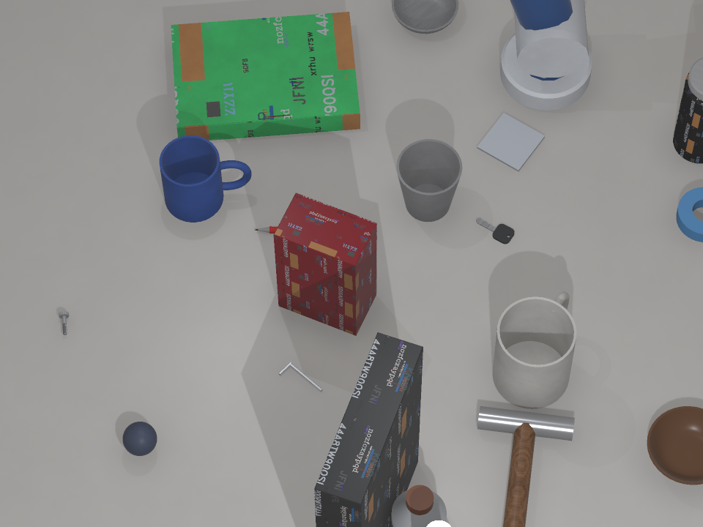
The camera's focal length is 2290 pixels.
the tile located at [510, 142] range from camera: 286 centimetres
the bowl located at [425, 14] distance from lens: 295 centimetres
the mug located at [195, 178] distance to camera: 283 centimetres
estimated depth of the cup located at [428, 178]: 282 centimetres
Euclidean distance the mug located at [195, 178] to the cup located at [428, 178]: 29 centimetres
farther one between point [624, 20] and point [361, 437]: point [624, 20]
